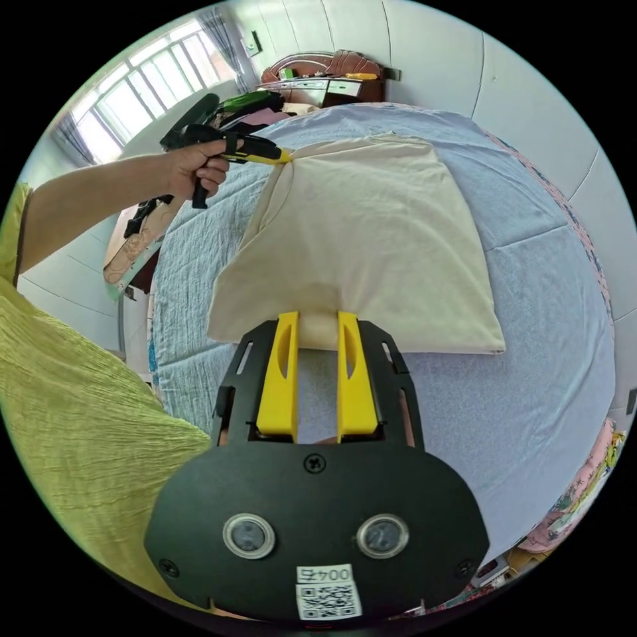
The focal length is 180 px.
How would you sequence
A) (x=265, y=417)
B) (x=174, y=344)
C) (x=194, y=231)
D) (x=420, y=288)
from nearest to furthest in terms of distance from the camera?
(x=265, y=417) < (x=420, y=288) < (x=174, y=344) < (x=194, y=231)

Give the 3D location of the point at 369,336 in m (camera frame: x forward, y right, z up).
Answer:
(0.097, 0.027, -0.007)

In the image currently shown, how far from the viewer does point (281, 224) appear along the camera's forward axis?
0.628 ft

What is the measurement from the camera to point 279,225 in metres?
0.191

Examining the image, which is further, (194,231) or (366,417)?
(194,231)

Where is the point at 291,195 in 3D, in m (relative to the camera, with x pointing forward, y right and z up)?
(0.208, -0.038, 0.168)

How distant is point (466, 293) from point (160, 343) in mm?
391

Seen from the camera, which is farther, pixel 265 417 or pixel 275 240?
pixel 275 240

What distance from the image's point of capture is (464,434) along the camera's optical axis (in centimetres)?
13.1

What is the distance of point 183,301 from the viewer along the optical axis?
218mm

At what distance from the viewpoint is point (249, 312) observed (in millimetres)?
176

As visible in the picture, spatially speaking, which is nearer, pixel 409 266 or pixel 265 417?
pixel 265 417

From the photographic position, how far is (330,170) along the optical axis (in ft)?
0.726

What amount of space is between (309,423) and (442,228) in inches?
10.22

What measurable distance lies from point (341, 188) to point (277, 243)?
0.398 feet

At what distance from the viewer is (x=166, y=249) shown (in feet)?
0.840

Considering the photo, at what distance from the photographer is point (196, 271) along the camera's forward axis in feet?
0.745

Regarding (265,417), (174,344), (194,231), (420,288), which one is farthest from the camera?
(194,231)

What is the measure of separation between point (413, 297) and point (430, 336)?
40 millimetres

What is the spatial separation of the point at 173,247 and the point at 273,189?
0.205 metres

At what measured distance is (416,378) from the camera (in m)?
0.154

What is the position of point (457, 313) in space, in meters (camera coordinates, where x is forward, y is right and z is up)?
(0.152, 0.135, 0.010)

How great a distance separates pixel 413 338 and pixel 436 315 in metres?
0.035
